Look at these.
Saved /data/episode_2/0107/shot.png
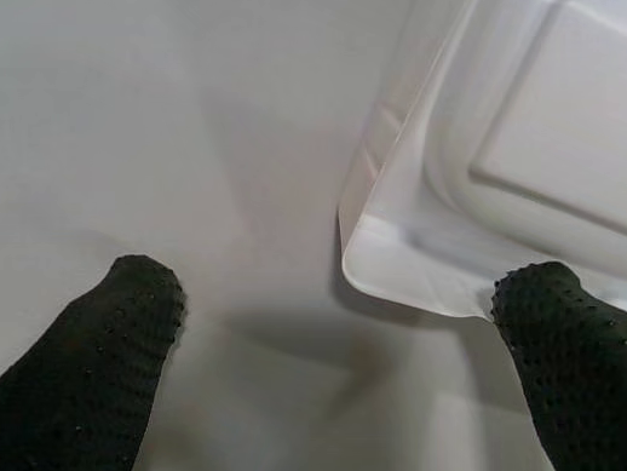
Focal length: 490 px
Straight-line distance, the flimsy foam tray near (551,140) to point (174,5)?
Approximately 10.2 centimeters.
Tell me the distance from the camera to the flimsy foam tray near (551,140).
Close to 7.9 centimeters.
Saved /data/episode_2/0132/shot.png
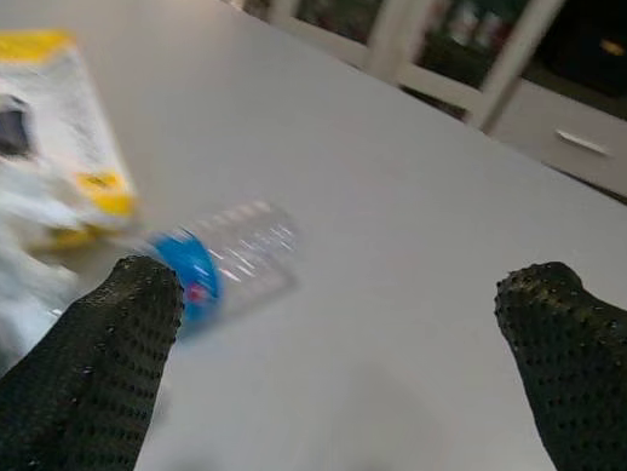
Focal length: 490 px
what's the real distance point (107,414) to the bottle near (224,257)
I get 18.3 centimeters.
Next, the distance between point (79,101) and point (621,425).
Somewhere around 33.7 centimeters.
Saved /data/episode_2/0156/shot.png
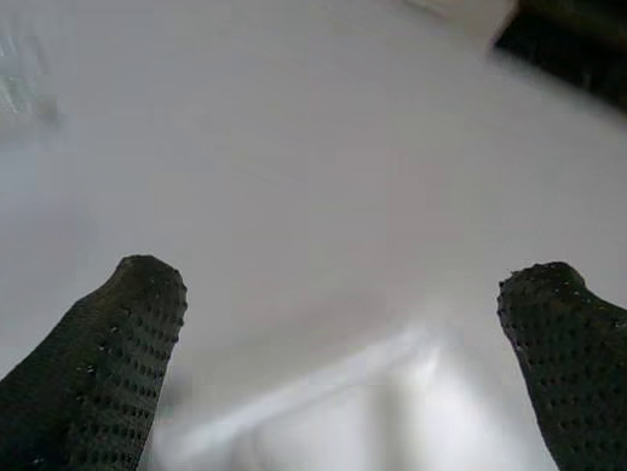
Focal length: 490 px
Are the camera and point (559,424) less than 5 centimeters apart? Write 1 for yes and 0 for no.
0
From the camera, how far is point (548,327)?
I'd say 8.4 centimeters.
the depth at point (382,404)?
I'd estimate 21.1 centimeters.
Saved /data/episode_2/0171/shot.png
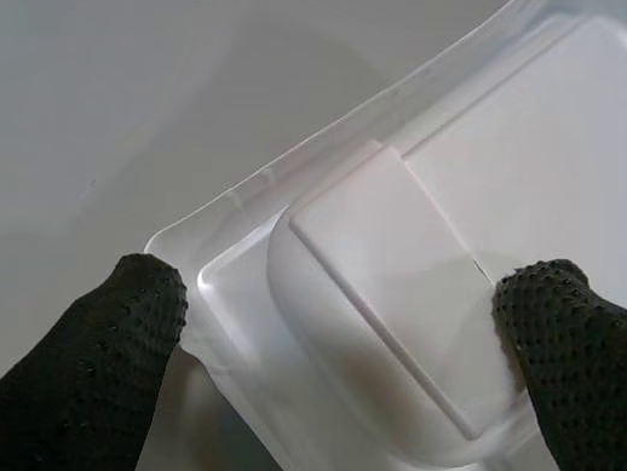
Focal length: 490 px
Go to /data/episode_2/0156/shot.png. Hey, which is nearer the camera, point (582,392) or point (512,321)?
point (582,392)
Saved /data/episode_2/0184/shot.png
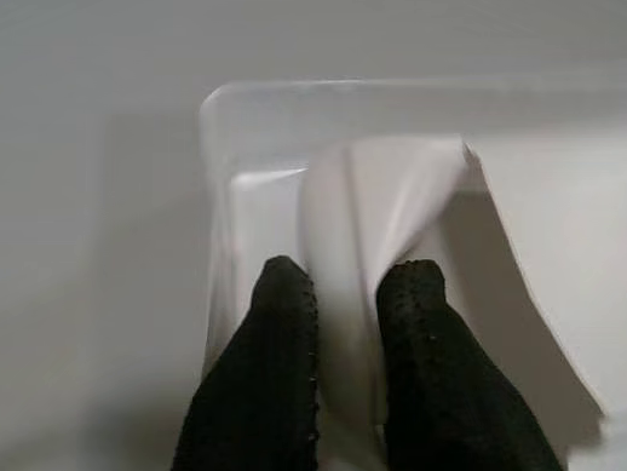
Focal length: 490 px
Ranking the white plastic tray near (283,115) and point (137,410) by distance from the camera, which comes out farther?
Probably the white plastic tray near (283,115).
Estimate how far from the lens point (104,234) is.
11.3 centimeters.
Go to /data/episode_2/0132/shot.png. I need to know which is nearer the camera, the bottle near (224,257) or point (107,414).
That would be point (107,414).
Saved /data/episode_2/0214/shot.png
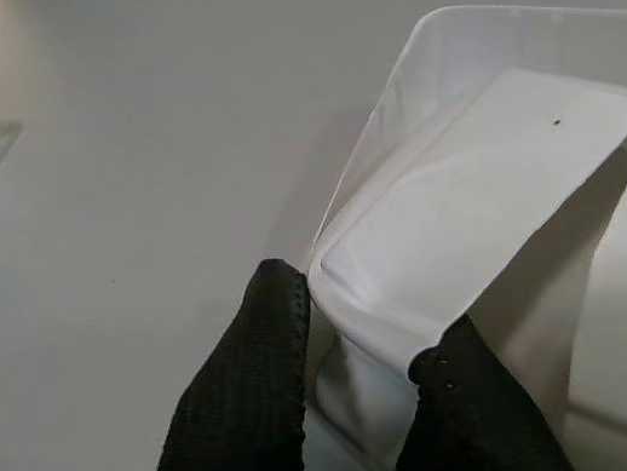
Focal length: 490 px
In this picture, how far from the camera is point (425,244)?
I'd say 8.5 centimeters.
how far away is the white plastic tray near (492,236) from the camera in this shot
8.2 centimeters, roughly.
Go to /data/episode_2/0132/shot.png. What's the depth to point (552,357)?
It's 8.3 centimeters away.
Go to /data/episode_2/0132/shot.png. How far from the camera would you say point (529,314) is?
About 8.9 centimeters from the camera.
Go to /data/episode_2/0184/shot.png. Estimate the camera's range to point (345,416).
Approximately 8.0 centimeters.
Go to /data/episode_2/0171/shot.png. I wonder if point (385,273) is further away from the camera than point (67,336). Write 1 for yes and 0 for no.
1
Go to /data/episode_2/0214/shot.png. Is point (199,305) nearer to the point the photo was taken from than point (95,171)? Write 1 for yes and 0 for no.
1
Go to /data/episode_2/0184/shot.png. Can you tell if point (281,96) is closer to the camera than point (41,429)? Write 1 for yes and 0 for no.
0
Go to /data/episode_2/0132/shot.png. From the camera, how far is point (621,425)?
6.6 centimeters.
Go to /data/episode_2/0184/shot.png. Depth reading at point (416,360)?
Point (416,360) sits about 6.7 centimeters away.
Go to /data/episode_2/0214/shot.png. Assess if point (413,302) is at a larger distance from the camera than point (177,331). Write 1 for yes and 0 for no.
0
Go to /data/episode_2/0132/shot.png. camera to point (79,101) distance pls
Roughly 31.7 centimeters from the viewpoint.
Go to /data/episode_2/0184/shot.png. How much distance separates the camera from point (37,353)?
Estimated at 9.8 centimeters.
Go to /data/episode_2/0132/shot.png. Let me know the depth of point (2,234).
Estimated at 20.3 centimeters.
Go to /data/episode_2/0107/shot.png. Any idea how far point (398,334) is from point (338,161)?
Best guess: 4.4 centimeters.
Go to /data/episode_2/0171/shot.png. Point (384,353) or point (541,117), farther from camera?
That would be point (541,117).
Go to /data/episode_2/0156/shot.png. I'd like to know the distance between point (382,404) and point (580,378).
14.6 centimeters or so.
